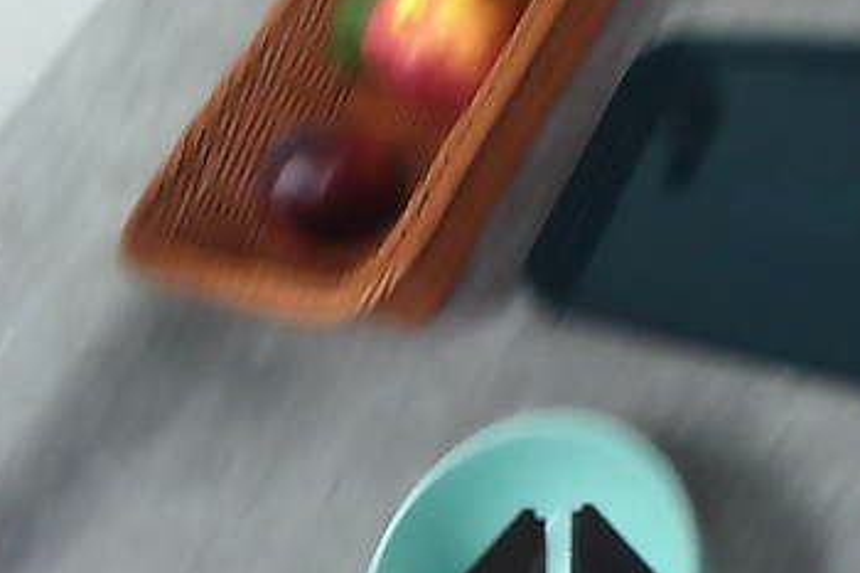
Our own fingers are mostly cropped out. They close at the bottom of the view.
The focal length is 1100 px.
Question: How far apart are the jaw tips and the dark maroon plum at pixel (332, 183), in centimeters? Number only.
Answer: 42

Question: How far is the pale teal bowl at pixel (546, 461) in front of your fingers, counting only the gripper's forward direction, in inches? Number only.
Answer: 9

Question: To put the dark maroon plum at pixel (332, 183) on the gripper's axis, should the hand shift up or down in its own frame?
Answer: down

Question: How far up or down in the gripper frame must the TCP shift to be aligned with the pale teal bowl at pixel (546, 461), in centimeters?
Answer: 13 down

